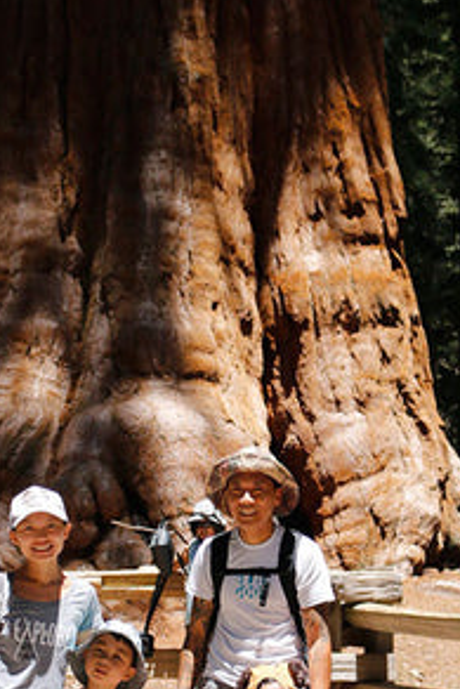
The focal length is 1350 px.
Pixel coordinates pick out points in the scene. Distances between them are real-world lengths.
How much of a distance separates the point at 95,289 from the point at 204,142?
1.83 metres

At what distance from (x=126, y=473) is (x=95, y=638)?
7.24 meters

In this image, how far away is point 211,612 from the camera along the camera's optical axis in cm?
448

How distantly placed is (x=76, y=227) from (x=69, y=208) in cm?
21

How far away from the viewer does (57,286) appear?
12.9 meters

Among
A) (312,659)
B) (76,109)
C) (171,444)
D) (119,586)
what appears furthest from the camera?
(76,109)

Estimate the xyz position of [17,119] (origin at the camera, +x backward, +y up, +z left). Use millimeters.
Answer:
(-13488, 2222, 2104)

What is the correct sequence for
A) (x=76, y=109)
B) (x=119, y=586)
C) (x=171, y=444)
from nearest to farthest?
(x=119, y=586)
(x=171, y=444)
(x=76, y=109)

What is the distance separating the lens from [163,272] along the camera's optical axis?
41.3ft

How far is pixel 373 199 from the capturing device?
48.0 feet

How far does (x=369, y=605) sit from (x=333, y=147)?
6.47 metres

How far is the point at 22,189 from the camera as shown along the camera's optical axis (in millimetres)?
13178

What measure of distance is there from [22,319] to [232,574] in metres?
8.47

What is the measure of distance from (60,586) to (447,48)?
17967 millimetres

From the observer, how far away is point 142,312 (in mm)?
12391

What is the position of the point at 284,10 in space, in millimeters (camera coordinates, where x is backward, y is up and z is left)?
(-14599, 3494, -560)

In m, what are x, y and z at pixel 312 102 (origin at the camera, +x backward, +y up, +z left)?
(-14.50, 2.52, -0.86)

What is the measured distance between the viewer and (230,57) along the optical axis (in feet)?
45.7

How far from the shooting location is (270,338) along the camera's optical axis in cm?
1364

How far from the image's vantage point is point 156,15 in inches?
536

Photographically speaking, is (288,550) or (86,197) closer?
(288,550)

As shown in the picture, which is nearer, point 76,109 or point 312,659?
point 312,659

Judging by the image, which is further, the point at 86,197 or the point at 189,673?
the point at 86,197
